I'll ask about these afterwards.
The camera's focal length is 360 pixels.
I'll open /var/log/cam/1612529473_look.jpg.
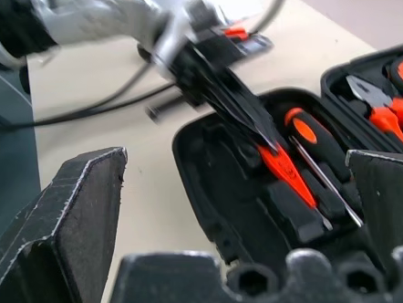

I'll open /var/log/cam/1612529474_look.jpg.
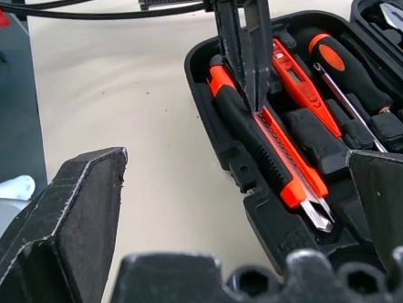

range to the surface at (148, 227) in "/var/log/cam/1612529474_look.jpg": 22.5 centimetres
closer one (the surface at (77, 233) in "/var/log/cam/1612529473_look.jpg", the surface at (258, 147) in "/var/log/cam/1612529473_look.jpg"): The surface at (77, 233) in "/var/log/cam/1612529473_look.jpg"
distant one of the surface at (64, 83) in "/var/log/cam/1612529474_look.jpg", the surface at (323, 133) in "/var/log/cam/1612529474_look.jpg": The surface at (64, 83) in "/var/log/cam/1612529474_look.jpg"
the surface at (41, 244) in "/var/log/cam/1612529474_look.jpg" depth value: 5.8 centimetres
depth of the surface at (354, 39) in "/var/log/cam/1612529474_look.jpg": 27.5 centimetres
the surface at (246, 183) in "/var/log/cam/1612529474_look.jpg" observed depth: 20.8 centimetres
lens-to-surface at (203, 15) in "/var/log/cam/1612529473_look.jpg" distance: 26.7 centimetres
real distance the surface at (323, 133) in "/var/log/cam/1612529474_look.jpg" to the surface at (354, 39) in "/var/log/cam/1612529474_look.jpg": 9.8 centimetres
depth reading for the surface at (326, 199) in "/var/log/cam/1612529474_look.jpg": 21.4 centimetres
